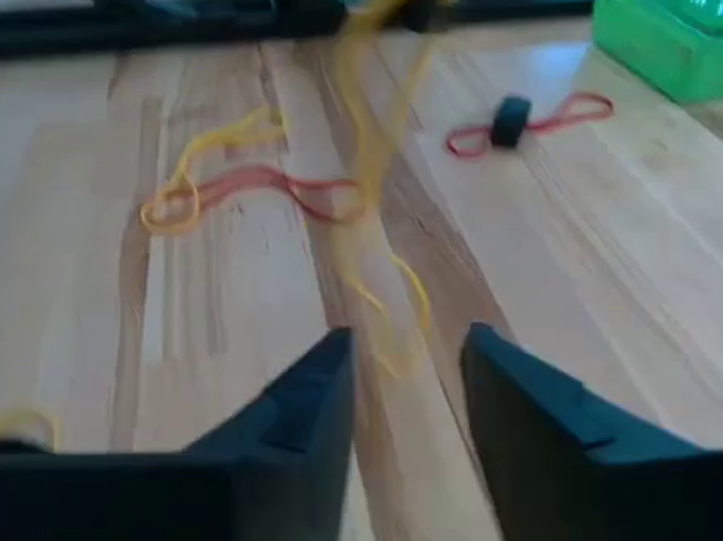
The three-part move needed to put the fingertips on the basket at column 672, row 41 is 8.8 inches to the right, 3.0 inches up and 12.9 inches forward.
